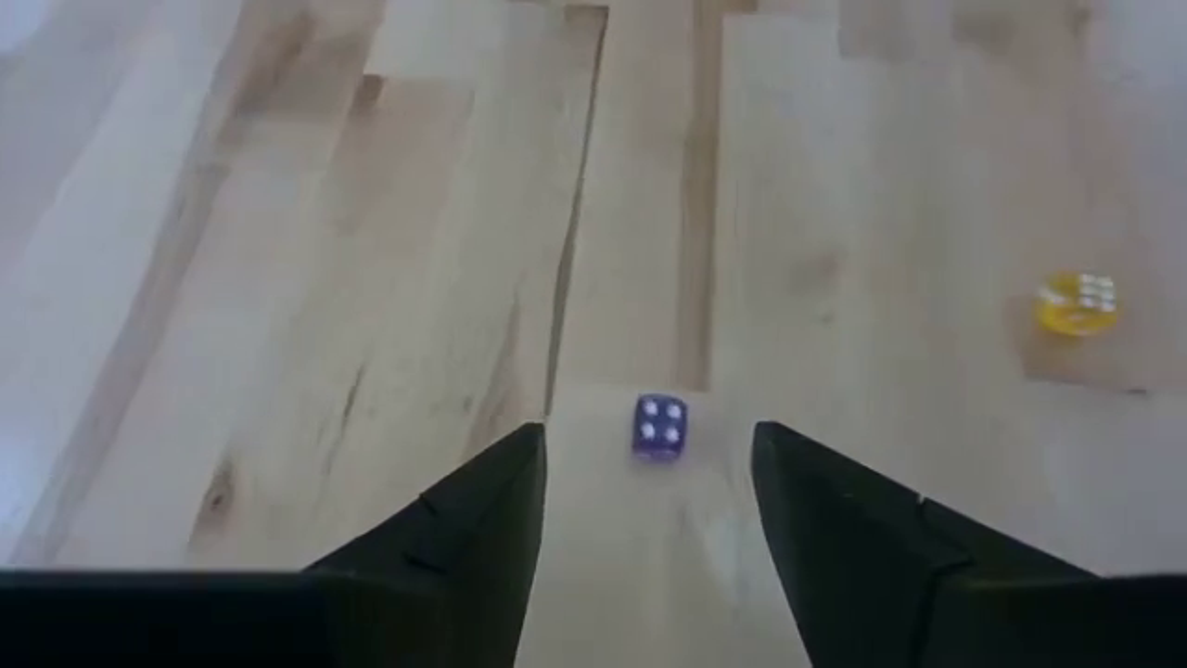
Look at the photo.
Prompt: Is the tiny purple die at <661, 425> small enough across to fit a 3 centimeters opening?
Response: yes

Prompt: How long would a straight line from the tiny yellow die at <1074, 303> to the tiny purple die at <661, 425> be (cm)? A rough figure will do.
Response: 12 centimeters

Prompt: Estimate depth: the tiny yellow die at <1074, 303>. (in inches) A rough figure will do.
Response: 7 inches

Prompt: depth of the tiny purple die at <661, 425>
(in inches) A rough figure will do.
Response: 6 inches

